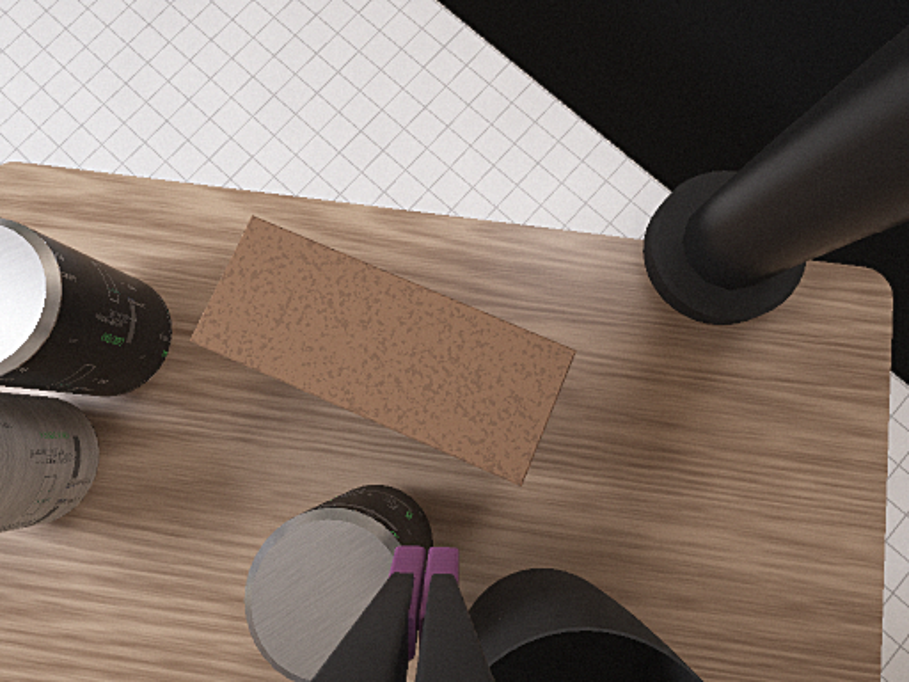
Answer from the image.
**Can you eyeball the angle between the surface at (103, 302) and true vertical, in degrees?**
0

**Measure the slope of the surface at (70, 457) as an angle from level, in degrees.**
90

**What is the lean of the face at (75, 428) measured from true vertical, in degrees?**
0

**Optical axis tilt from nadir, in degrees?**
9

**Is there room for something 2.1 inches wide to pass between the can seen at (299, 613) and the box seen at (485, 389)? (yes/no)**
No.

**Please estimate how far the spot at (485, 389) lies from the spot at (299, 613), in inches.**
4.3

